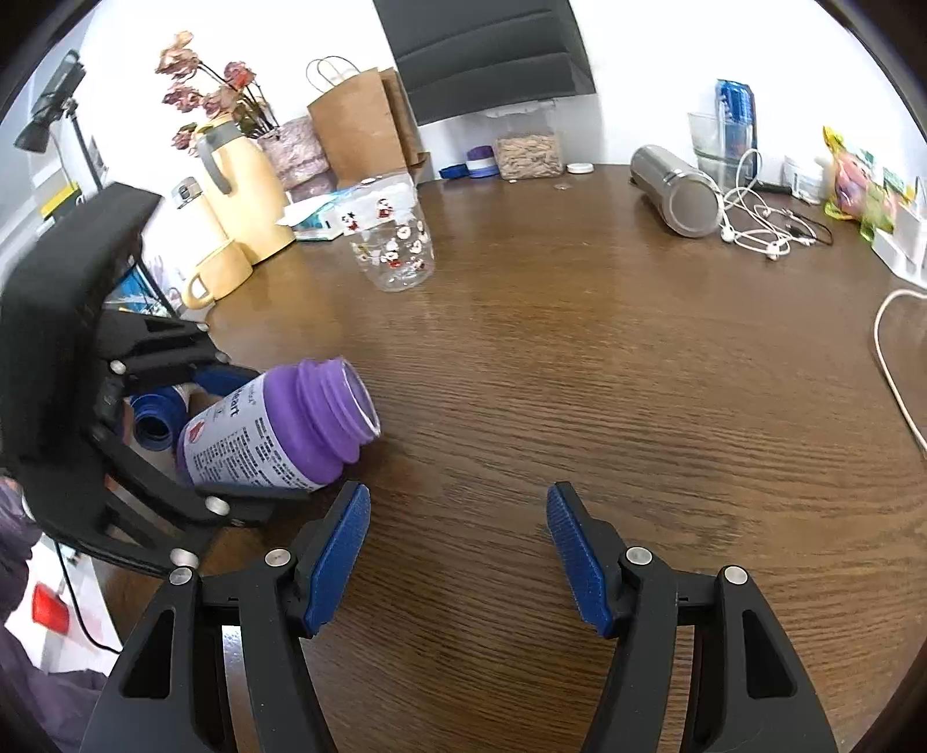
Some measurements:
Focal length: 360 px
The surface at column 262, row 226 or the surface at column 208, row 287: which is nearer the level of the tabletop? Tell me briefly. The surface at column 208, row 287 is lower.
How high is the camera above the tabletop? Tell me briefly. It's 13.8 centimeters up.
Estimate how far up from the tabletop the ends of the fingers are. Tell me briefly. The drop is 2.3 centimeters.
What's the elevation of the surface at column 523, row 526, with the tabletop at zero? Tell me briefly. Its height is 0.0 centimeters.
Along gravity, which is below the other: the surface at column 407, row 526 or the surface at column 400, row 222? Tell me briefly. The surface at column 407, row 526 is lower.
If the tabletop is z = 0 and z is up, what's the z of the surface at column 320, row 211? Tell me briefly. Its height is 5.2 centimeters.
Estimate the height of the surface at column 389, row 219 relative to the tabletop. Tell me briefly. Its height is 6.8 centimeters.
